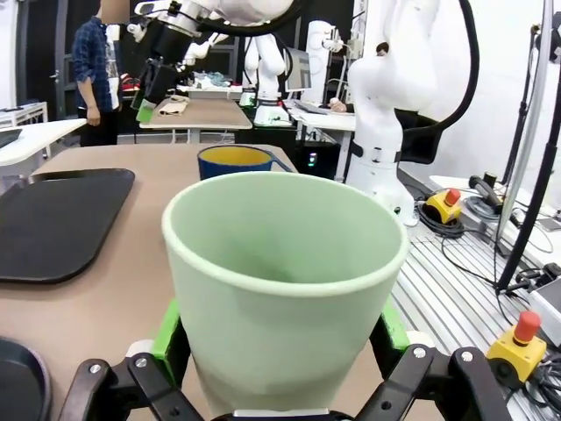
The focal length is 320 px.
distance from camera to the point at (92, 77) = 1.728 metres
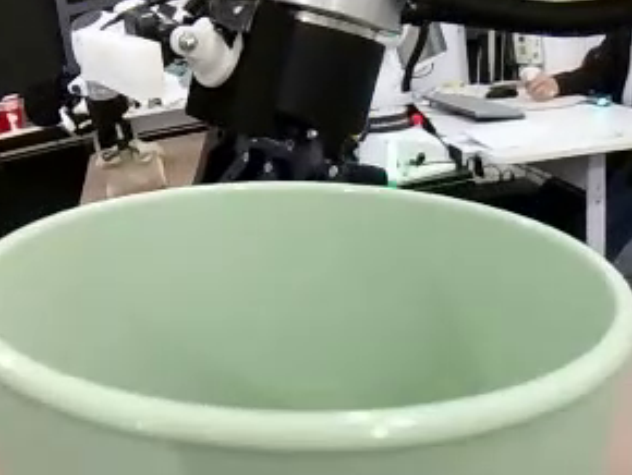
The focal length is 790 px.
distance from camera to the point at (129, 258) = 0.122 metres
